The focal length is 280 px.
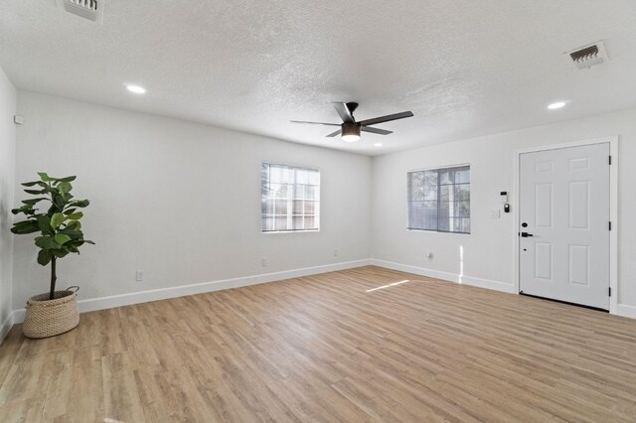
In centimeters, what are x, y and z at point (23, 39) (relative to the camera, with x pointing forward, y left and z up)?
(226, 236, 138)

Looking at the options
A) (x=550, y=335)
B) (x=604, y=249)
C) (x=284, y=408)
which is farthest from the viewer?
(x=604, y=249)

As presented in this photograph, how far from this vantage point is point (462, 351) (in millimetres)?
2707

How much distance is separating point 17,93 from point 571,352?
21.3 ft

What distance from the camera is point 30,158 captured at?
10.9 feet

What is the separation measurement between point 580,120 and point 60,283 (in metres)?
7.33

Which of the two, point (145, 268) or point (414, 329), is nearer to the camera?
point (414, 329)

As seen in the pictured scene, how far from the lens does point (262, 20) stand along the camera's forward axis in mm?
1991

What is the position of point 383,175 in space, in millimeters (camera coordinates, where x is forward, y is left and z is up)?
(6715, -1551, 864)

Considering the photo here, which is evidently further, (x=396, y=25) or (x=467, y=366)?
(x=467, y=366)

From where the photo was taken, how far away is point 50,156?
11.2ft

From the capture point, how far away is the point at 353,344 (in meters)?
2.84

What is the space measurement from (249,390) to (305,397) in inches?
16.6

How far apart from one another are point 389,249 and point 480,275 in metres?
1.98

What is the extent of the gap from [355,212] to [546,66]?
14.7 ft

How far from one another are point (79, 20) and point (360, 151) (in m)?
5.11

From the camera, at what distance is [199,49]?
2381 millimetres

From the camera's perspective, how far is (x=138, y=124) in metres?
3.99

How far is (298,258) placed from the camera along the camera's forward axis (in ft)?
18.6

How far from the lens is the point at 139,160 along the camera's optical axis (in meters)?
4.00

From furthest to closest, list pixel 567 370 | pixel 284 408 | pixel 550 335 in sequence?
1. pixel 550 335
2. pixel 567 370
3. pixel 284 408

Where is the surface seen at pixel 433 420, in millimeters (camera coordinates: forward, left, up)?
(1798, -739, -1335)

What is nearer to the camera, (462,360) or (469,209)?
(462,360)
